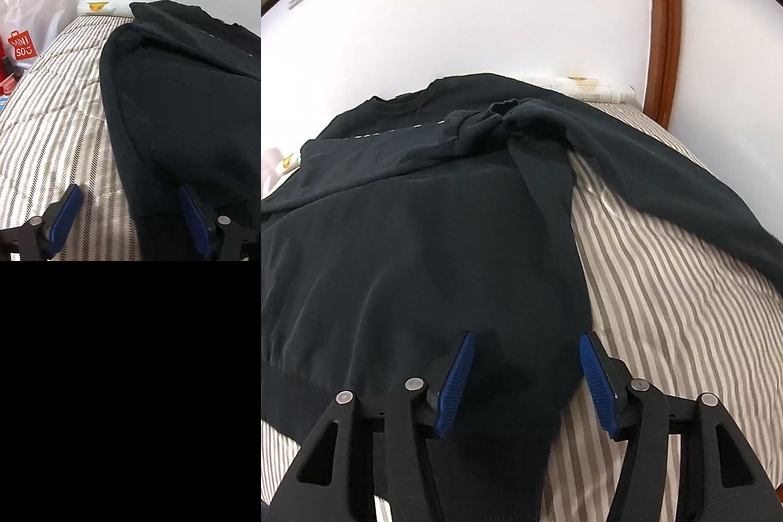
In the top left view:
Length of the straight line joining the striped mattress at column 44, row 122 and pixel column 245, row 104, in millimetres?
Close to 210 millimetres.
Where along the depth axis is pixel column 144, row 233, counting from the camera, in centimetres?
9.6 centimetres from the camera.
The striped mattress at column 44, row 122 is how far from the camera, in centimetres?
That's 15.2 centimetres.
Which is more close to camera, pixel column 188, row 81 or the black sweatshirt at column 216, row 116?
Going with the black sweatshirt at column 216, row 116.
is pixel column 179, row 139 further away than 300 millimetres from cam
no
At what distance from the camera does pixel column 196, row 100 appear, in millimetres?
It's 154 millimetres away.
